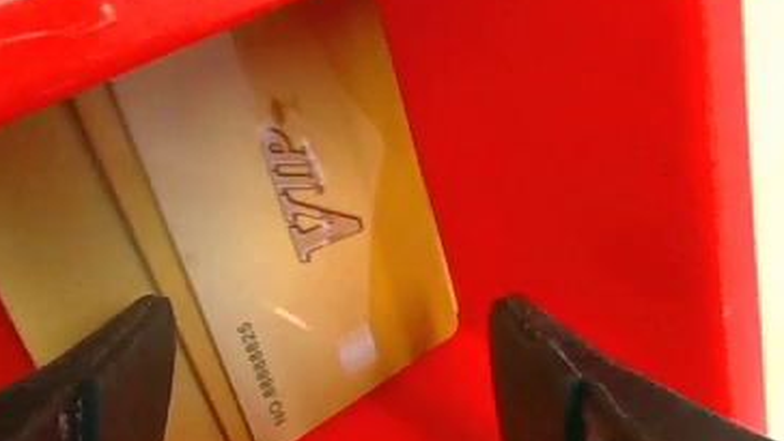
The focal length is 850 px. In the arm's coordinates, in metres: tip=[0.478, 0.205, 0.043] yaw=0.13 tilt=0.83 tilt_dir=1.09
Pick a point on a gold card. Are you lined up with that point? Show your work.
Gold card: pixel (268, 130)
Spot straight below the gripper: (287, 287)
Gap right in the image: about -0.004 m
Gap up in the image: about 0.031 m
Image right, in the arm's axes = (cos(yaw), sin(yaw)) = (cos(0.13), sin(0.13)) = (0.992, 0.130)
Image up, in the arm's axes = (-sin(yaw), cos(yaw)) = (-0.130, 0.992)
Move = gap right * image right + gap up * image up = -0.004 * (0.992, 0.130) + 0.031 * (-0.130, 0.992) = (-0.008, 0.030) m
Goal = tip + move = (0.478, 0.205) + (-0.008, 0.030) = (0.470, 0.235) m
Distance to move = sqrt((-0.008)^2 + 0.030^2) = 0.031 m
Lined up (within 0.02 m)? 0.031 >= 0.02, so no
